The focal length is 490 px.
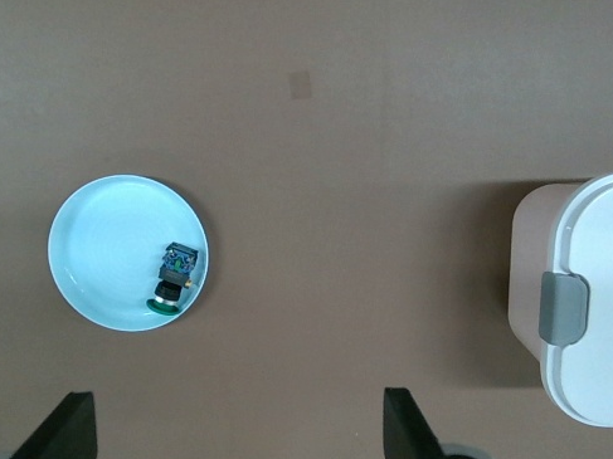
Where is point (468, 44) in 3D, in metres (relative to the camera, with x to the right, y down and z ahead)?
(0.178, -0.203, 0.540)

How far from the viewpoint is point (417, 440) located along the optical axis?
12.0 cm

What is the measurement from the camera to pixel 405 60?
1.768ft

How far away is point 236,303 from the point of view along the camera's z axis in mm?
581

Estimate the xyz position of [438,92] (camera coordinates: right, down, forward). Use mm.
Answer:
(146, -153, 547)

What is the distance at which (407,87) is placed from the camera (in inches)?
21.44

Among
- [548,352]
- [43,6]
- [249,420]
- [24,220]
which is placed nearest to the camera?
[548,352]

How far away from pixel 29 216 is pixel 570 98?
0.632 metres

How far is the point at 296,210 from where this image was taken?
0.564m

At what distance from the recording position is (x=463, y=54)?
21.32 inches

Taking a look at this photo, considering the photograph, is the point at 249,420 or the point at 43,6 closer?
the point at 43,6

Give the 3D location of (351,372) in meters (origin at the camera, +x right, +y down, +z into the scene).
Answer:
(0.054, 0.175, 0.605)

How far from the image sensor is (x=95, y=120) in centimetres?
53.1

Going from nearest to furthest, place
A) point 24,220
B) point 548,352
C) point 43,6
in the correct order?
point 548,352, point 43,6, point 24,220

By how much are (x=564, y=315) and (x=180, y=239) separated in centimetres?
39.5

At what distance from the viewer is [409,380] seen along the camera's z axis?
0.611m

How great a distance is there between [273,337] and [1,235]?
0.344 metres

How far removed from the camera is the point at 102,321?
562 mm

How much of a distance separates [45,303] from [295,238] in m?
0.310

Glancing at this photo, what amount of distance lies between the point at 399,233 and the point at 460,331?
14.3 cm

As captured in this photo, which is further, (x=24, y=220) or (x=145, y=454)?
(x=145, y=454)

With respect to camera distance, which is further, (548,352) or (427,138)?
(427,138)

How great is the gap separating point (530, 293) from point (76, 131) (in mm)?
513
